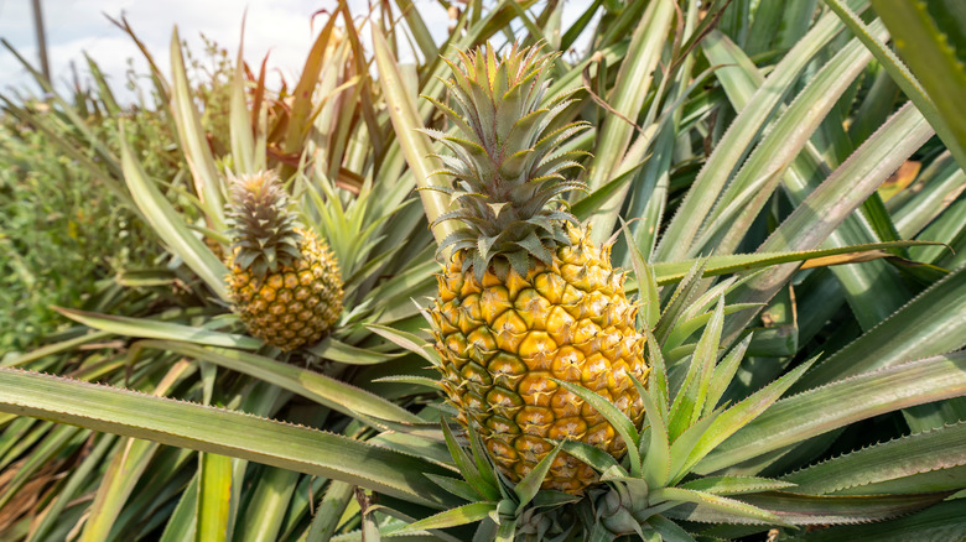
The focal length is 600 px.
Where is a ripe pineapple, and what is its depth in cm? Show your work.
Pixel: (526, 280)
Opposite edges: (489, 50), (560, 488)
Size in the image = sqrt((560 - 489)^2 + (488 - 50)^2) = 444 px
Real size: about 30.2 cm
Distance from the camera = focal length * real size / size in the image = 600 * 30.2 / 444 = 40.8 cm
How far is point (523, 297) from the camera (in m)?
0.399
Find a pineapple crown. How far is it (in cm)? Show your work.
Pixel: (505, 160)
Opposite edges: (505, 53), (505, 271)
Size in the image = 271 - 53 = 218 px
Real size: about 14.7 cm
Distance from the camera = focal length * real size / size in the image = 600 * 14.7 / 218 = 40.5 cm
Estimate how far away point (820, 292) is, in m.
0.633
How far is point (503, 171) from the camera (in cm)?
39.9
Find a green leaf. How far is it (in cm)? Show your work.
Pixel: (765, 259)
Opposite edges: (654, 274), (936, 244)
Size in the image = sqrt((936 - 654)^2 + (274 - 244)^2) = 284 px
Real size: about 23.6 cm
Distance from the camera = focal length * real size / size in the image = 600 * 23.6 / 284 = 49.9 cm
